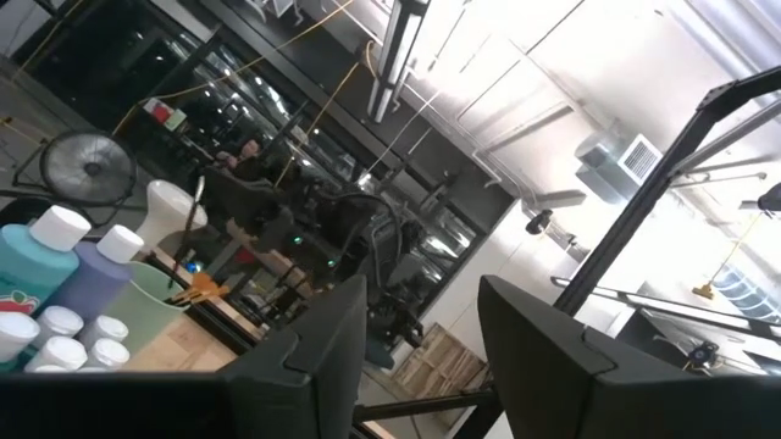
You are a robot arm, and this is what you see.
When adding a border on one side to centre the cap at (61, 227), which side is left without a border, left or right?
[A] left
[B] right
-> [B]
Would nudging the camera rightward bring the cap at (61, 227) closer to the middle of the view?
[A] yes
[B] no
-> [B]
